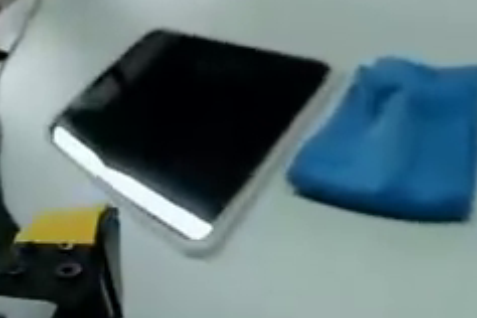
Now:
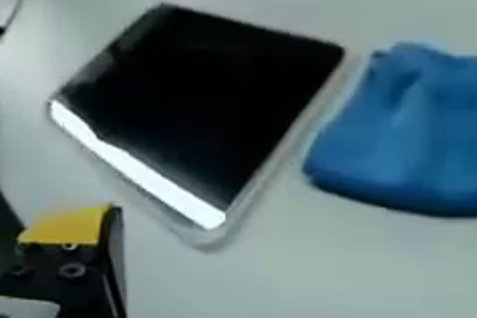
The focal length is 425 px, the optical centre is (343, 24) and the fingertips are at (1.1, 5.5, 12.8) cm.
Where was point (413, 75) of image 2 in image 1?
[393, 87]
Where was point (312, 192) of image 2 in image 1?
[298, 201]
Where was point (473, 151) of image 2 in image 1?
[452, 159]
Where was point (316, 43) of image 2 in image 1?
[303, 61]
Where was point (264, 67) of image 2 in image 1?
[253, 85]
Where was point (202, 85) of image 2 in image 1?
[195, 105]
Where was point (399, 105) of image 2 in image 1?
[380, 117]
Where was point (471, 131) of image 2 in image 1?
[450, 139]
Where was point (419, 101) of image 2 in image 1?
[399, 112]
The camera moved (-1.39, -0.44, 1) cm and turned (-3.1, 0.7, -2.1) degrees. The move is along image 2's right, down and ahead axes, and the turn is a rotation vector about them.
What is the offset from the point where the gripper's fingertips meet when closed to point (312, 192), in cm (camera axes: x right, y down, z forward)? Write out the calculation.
In image 1: (298, 201)
Lens distortion: too large to triangulate
Depth ≈ 21.1 cm
Right of the camera ≈ -1.6 cm
Down from the camera ≈ 8.8 cm
From the fingertips = (right, down, depth) − fingertips = (-1.6, 8.8, 21.1) − (1.1, 5.5, 12.8) = (-2.7, 3.3, 8.3) cm
If I closed now, would that point be between the fingertips? no
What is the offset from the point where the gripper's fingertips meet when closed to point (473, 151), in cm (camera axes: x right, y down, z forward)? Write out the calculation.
In image 1: (452, 159)
Lens distortion: too large to triangulate
Depth ≈ 19.7 cm
Right of the camera ≈ 6.5 cm
Down from the camera ≈ 6.3 cm
From the fingertips = (right, down, depth) − fingertips = (6.5, 6.3, 19.7) − (1.1, 5.5, 12.8) = (5.4, 0.8, 6.9) cm
If I closed now, would that point be between the fingertips? no
